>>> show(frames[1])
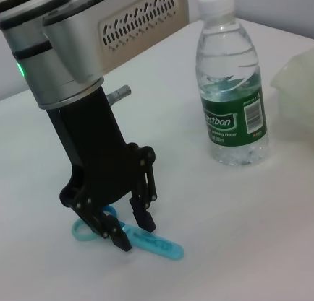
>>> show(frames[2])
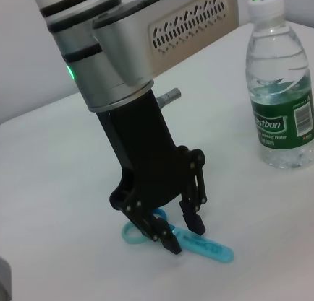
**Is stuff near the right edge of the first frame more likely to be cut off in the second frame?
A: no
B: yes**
B: yes

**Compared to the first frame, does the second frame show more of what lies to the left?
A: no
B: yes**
B: yes

